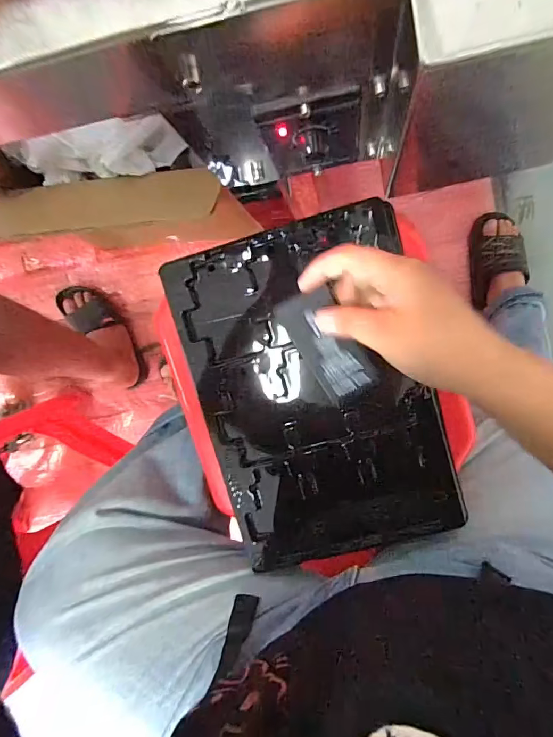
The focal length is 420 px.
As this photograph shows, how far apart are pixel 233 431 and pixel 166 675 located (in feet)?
0.751

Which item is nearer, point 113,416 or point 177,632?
point 177,632

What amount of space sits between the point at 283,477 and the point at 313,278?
0.231 meters

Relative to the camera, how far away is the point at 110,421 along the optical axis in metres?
0.989

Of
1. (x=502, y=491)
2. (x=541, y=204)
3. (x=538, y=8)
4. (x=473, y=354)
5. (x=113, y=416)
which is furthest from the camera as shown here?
(x=113, y=416)

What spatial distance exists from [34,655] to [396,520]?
38.5 centimetres

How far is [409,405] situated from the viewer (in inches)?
15.74

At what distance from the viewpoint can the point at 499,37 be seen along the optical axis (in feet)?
0.477

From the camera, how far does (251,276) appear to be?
41.9cm

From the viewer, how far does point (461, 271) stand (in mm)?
861

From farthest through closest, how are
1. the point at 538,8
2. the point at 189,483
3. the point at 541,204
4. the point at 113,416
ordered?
1. the point at 113,416
2. the point at 541,204
3. the point at 189,483
4. the point at 538,8

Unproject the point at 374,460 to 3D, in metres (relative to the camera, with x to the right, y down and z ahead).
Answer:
(0.100, 0.093, 0.415)

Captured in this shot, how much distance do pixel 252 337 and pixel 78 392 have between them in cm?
70.7

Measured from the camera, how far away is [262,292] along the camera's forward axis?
1.385 ft

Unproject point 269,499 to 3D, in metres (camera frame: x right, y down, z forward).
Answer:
(-0.006, 0.138, 0.443)

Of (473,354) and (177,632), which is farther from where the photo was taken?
(177,632)

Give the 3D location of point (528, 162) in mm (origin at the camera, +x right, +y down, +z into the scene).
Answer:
(504, -410, 794)

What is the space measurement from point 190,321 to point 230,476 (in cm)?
16.3

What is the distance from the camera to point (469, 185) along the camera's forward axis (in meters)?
0.773

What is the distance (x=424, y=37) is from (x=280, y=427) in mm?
340

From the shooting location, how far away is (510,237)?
76.7 cm

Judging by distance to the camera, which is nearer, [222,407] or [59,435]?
[222,407]

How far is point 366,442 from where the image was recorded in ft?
1.362
